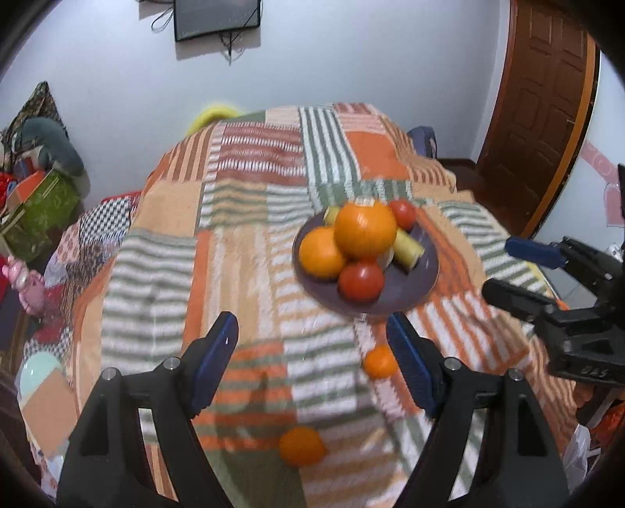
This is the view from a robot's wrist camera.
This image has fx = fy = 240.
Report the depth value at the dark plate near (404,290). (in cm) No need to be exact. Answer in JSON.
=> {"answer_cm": 27}
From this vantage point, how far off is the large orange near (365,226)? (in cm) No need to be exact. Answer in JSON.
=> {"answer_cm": 23}
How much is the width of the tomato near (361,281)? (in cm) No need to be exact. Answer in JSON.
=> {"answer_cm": 5}
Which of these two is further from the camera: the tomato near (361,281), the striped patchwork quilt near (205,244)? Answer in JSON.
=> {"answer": "striped patchwork quilt"}
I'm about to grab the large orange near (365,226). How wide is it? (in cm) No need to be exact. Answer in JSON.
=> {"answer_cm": 7}
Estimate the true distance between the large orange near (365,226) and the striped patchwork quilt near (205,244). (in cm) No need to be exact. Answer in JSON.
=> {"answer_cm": 24}
